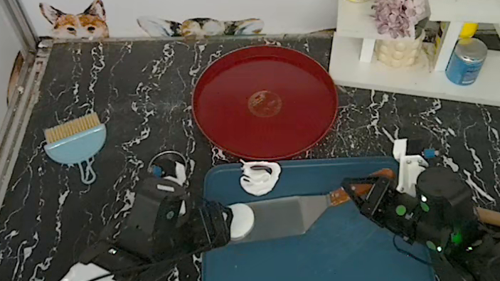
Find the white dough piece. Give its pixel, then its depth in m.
(258, 178), 0.986 m
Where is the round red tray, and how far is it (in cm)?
(264, 102), 111.9 cm
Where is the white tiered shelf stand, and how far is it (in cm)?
(462, 36), 108.7 cm
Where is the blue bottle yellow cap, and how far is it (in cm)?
(466, 61), 107.8 cm
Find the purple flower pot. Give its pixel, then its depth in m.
(400, 16), 0.967 m
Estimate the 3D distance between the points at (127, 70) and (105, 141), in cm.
19.7
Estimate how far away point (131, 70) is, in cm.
118.9
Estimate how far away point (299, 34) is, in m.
1.269
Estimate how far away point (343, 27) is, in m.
1.040
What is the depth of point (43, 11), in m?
1.211
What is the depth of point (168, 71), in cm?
118.3
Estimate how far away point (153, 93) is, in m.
1.141
